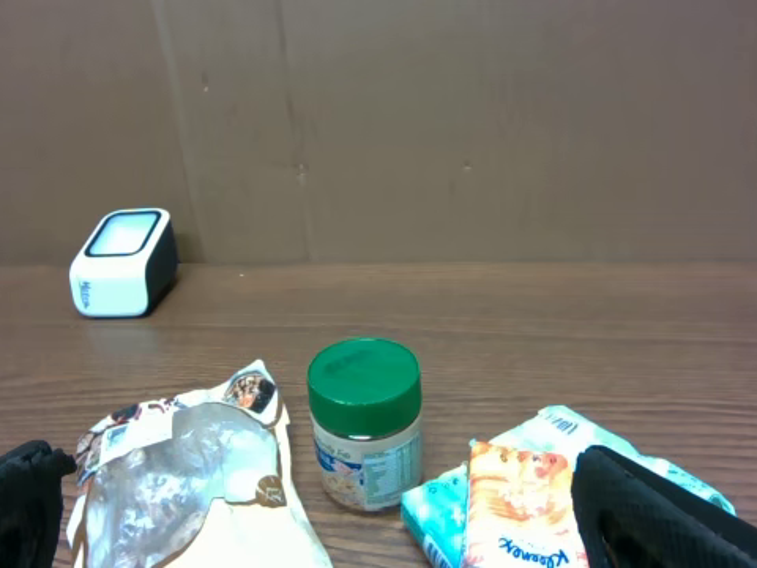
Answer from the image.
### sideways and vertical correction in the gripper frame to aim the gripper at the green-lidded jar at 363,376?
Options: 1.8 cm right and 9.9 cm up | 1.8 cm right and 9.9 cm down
1.8 cm right and 9.9 cm down

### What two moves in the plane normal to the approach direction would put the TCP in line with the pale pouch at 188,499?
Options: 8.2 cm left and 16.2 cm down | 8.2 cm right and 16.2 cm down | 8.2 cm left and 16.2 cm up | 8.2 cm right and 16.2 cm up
8.2 cm left and 16.2 cm down

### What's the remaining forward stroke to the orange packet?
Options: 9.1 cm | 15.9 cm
9.1 cm

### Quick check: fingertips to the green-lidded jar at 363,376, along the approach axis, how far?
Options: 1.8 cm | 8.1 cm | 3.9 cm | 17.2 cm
17.2 cm

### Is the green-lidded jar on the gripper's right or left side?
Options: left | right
right

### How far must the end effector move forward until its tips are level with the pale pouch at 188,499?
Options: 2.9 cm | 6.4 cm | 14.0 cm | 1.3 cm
14.0 cm

